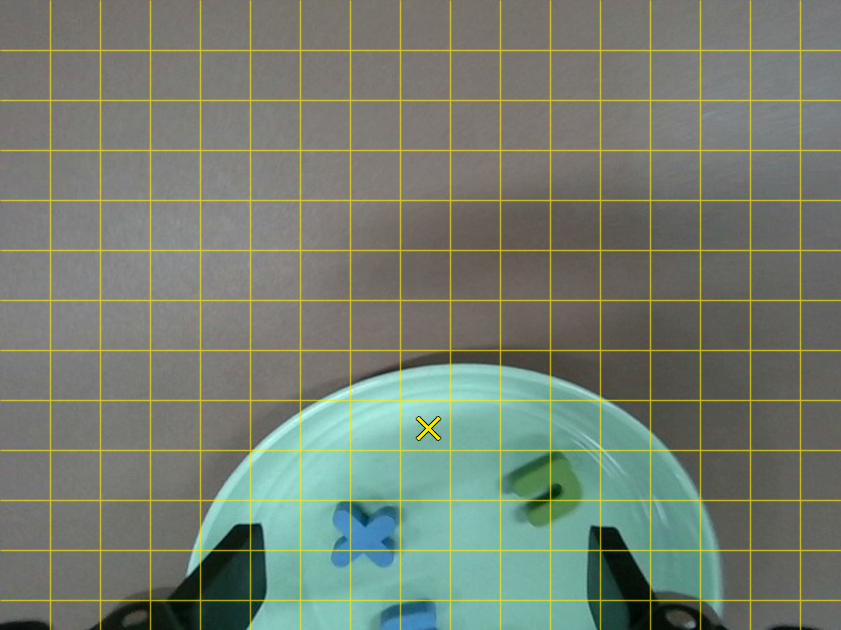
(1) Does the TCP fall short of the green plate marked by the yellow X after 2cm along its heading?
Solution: Yes
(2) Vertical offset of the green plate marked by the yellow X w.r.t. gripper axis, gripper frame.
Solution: 2.7cm up
